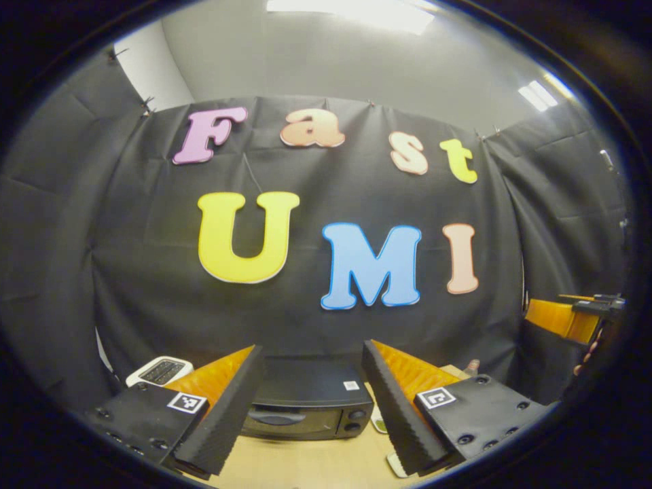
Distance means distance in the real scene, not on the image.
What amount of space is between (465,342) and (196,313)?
1.102 m

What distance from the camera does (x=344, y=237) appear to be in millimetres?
705

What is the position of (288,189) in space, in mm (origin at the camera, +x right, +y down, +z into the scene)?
(-126, -216, 713)

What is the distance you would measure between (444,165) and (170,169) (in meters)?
1.173

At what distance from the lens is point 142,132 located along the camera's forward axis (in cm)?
62.6

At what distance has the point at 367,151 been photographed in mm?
777

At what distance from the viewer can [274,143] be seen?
0.738 m

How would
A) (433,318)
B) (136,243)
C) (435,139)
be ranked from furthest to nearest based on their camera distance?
(435,139) → (433,318) → (136,243)

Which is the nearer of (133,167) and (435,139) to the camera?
(133,167)

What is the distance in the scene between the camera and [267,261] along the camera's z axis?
0.653 metres

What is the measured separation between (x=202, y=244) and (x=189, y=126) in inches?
25.37

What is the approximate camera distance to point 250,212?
0.687 meters

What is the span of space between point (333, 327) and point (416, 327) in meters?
0.321

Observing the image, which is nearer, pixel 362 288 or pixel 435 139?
pixel 362 288

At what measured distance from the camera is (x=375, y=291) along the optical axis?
696 millimetres

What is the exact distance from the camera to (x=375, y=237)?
72.7 cm

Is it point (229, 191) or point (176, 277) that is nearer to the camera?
point (176, 277)

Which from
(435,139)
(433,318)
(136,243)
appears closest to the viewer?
(136,243)

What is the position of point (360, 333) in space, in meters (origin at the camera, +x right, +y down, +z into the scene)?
(0.122, 0.341, 0.673)

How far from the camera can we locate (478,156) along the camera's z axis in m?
0.883

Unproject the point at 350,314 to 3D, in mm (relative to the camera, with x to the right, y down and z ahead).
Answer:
(85, 261, 677)

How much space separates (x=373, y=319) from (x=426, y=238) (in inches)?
15.23

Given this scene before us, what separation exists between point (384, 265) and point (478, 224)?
537 mm
